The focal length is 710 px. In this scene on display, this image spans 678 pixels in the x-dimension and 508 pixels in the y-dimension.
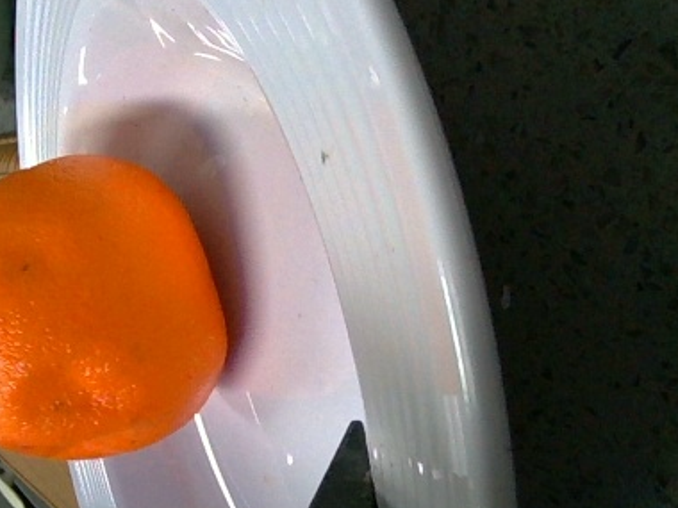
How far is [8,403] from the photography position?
0.450ft

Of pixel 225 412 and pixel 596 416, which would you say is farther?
pixel 225 412

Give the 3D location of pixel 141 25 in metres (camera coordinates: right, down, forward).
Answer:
(-0.041, -0.047, 0.147)

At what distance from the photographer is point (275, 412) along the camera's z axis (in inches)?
6.41

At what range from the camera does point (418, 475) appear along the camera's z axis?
70 millimetres

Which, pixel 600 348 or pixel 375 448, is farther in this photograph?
pixel 600 348

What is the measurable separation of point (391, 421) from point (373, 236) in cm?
2.0

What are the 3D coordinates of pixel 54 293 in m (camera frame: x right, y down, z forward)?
(-0.056, 0.008, 0.137)

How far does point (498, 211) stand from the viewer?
117 mm

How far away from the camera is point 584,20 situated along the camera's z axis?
0.319ft

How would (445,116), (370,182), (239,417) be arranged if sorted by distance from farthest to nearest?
(239,417) > (445,116) > (370,182)

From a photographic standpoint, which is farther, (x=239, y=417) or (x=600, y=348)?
(x=239, y=417)

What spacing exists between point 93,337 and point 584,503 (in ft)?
0.316

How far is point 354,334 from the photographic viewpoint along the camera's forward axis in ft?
0.259

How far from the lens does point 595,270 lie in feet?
0.349

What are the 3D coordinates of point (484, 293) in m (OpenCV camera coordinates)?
(0.012, 0.003, 0.061)

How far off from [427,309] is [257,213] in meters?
0.088

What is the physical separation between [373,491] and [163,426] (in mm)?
81

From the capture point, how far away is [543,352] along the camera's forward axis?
0.119 m

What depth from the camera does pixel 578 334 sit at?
11.2 cm

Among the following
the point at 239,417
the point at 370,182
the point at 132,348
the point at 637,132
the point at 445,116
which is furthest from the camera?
the point at 239,417

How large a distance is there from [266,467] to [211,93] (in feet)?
0.289

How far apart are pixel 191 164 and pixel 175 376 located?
0.160 ft
